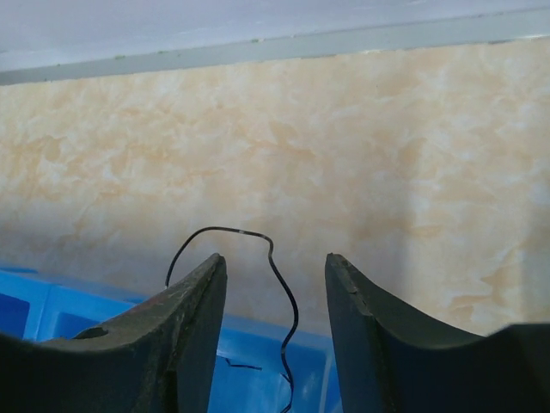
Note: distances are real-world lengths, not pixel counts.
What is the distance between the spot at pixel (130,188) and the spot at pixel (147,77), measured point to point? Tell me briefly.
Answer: Best guess: 0.111 metres.
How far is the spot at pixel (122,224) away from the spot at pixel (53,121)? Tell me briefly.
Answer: Roughly 0.163 metres.
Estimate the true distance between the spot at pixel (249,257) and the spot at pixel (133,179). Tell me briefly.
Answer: About 0.141 metres.
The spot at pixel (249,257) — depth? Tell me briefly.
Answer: Close to 0.282 metres.
